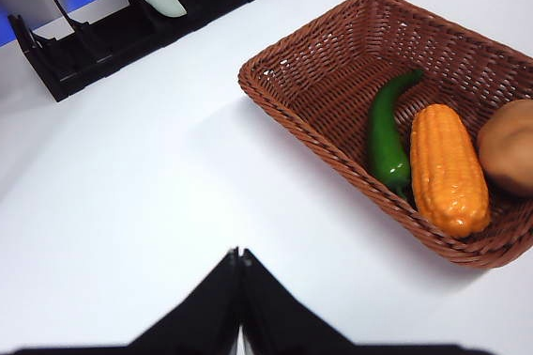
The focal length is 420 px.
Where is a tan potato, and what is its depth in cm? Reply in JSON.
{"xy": [507, 147], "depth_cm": 30.3}
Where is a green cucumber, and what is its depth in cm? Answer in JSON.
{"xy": [388, 131], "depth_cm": 37.5}
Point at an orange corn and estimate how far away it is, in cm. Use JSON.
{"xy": [446, 170], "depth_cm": 31.2}
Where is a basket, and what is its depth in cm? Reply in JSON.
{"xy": [308, 102], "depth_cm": 46.0}
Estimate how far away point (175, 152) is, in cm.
47.8
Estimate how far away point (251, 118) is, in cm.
48.5
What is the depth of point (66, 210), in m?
0.46
